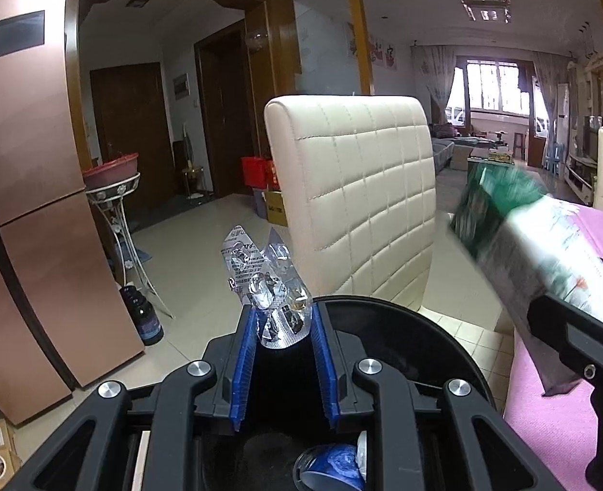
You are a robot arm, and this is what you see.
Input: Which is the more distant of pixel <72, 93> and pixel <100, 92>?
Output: pixel <100, 92>
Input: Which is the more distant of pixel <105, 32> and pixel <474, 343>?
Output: pixel <105, 32>
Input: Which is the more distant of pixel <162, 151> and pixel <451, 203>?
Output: pixel <162, 151>
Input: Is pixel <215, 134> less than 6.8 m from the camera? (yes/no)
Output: yes
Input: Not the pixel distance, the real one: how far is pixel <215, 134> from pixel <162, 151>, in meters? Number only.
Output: 0.91
